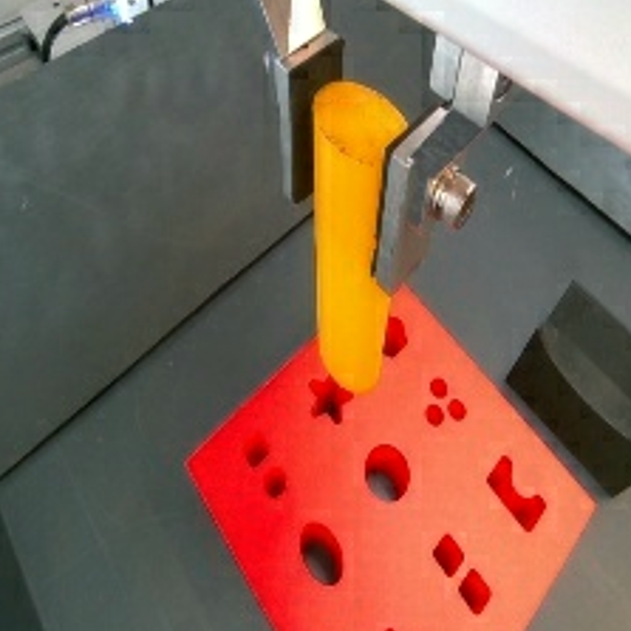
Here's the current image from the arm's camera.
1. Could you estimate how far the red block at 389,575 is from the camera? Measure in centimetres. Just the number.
31.5
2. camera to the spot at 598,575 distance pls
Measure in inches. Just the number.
14.3
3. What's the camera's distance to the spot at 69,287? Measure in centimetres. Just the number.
39.4
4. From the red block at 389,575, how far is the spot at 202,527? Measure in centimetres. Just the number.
15.9
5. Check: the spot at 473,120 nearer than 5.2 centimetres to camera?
Nope
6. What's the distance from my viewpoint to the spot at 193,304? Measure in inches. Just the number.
17.9
